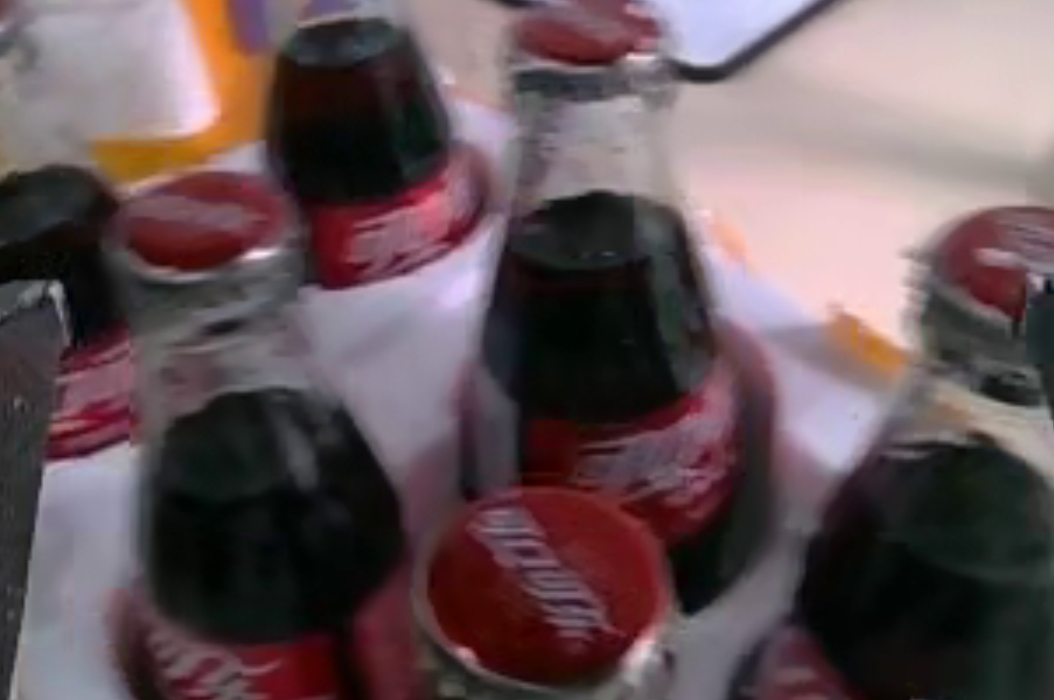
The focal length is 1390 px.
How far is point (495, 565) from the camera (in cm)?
14.5
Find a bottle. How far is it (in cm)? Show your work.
Position in the image: (271, 635)
Opposite edges: (141, 507), (396, 501)
Size in pixels = sqrt((396 - 141)^2 + (507 - 501)^2) = 255 px
Actual size: about 4.1 cm
Distance from the camera = focal length * actual size / size in pixels = 1390 * 4.1 / 255 = 22.3 cm
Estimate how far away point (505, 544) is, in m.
0.147
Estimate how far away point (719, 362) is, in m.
0.252
